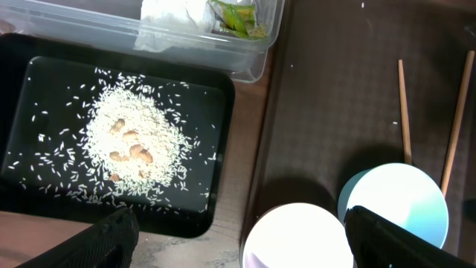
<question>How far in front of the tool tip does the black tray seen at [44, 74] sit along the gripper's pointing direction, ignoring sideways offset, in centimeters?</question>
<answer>23.1 cm.</answer>
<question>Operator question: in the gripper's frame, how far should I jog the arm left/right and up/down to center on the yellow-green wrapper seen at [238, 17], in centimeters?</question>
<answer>Left 0.1 cm, up 7.1 cm.</answer>
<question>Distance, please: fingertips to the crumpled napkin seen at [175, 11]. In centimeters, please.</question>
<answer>28.9 cm.</answer>
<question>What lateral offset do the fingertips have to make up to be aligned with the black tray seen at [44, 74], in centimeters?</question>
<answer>Left 24.4 cm.</answer>
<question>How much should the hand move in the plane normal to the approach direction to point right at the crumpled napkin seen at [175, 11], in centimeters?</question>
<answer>Left 8.0 cm, up 7.8 cm.</answer>
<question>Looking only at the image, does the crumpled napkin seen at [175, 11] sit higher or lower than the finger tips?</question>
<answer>Higher.</answer>
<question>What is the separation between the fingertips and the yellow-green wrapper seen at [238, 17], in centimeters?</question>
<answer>17.7 cm.</answer>
